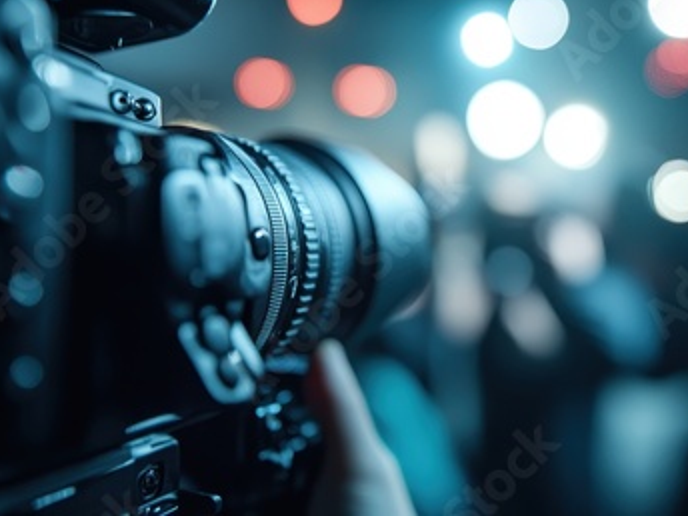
Query: What's the distance to the focus ring at column 307, row 245 from the camera position?
Options: 60.2cm | 35.8cm
Result: 35.8cm
Query: real length of the focus ring at column 307, row 245?
Options: 20.6cm | 34.7cm | 12.3cm | 7.3cm
Result: 7.3cm
Query: how wide would u say the camera lens is
Options: 9.1cm | 42.3cm | 19.6cm
Result: 9.1cm
Query: Where along the depth axis is the camera lens, counting from the camera?
Options: 10.3cm | 20.0cm | 74.7cm | 38.6cm
Result: 38.6cm
Query: From the focus ring at column 307, row 245, how far is the camera lens at column 333, row 241?
Options: 4.8cm | 7.6cm | 12.0cm | 3.0cm
Result: 3.0cm
